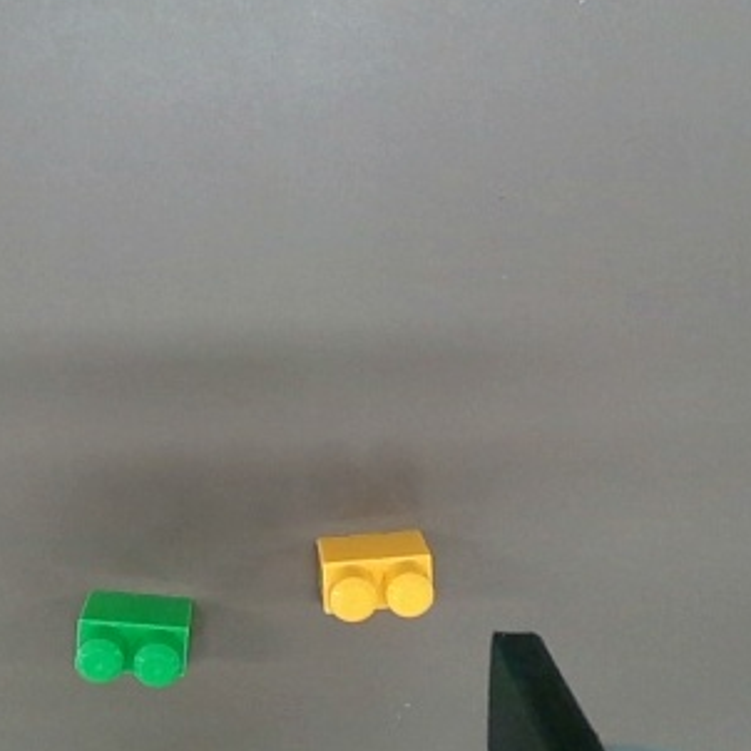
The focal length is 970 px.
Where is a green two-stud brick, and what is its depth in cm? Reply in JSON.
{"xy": [140, 632], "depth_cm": 54.1}
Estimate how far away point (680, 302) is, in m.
0.562
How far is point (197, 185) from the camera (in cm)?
54.5
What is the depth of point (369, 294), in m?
0.556
